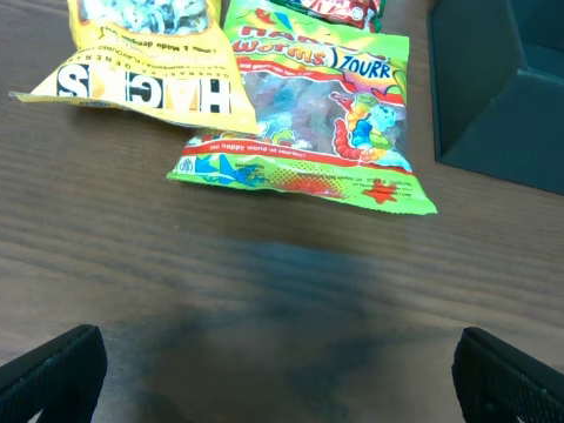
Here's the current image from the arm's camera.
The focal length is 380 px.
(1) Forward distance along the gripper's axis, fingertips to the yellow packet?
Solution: 15.3 centimetres.
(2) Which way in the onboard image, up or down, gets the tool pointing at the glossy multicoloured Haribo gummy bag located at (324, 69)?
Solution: Up.
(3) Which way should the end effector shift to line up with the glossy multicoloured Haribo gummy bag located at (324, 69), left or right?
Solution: Right.
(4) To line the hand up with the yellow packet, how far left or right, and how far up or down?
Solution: Left: 6.9 centimetres, then up: 5.2 centimetres.
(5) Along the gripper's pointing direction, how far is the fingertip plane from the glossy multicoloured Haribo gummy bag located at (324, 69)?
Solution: 19.9 centimetres.
